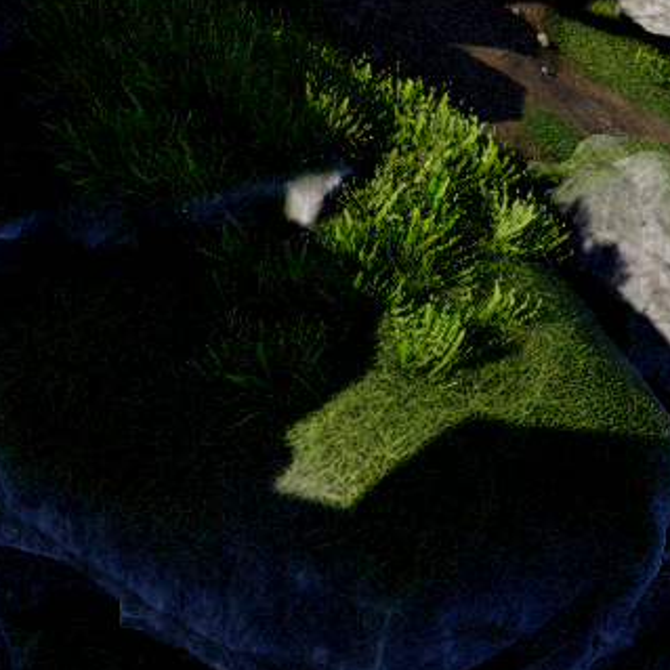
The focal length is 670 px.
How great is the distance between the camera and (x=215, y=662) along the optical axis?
212 inches

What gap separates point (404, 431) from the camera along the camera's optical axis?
522 centimetres

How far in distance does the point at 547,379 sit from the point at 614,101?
9.98 m

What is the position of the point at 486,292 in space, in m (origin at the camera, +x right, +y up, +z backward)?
(1.48, 0.41, -6.30)

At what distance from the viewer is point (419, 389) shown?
555cm

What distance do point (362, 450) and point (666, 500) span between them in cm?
280

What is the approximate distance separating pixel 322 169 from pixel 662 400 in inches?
225

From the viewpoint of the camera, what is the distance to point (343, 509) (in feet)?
16.3

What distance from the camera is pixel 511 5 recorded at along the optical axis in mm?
13322

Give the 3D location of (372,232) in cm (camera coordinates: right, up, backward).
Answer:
(38, 96, -615)

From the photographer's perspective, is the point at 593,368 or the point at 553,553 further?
the point at 593,368

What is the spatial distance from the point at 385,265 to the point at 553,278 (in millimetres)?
1882

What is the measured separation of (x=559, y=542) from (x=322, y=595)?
178cm

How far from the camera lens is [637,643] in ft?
29.2

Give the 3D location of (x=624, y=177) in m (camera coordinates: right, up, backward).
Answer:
(3.92, 2.12, -8.46)

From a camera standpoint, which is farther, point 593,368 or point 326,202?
point 326,202

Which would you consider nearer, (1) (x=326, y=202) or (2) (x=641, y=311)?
(1) (x=326, y=202)

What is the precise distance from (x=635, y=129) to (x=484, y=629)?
35.8ft

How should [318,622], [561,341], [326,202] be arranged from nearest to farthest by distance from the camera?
[318,622] < [561,341] < [326,202]

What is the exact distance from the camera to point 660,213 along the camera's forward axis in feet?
26.3

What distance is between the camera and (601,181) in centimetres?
853

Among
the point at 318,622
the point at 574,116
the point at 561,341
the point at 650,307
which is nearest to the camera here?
the point at 318,622

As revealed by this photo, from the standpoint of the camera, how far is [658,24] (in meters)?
13.7
